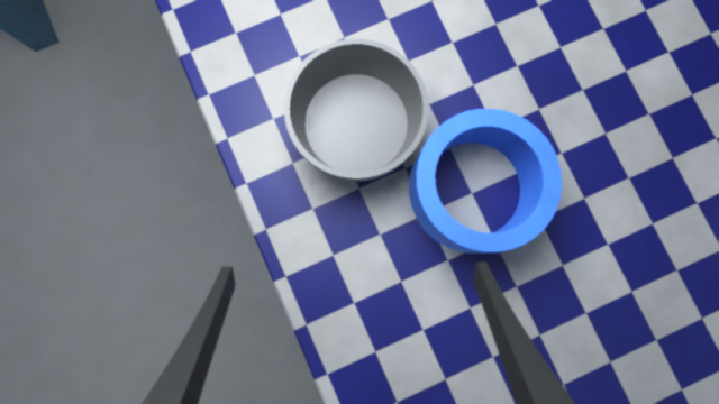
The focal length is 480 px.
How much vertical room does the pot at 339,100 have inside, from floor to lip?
About 0.040 m

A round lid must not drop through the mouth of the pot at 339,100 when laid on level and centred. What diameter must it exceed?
About 0.095 m

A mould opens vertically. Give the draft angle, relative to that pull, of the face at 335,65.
About 12 degrees

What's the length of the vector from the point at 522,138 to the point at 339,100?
About 0.143 m

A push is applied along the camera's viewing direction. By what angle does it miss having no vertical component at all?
About 83 degrees

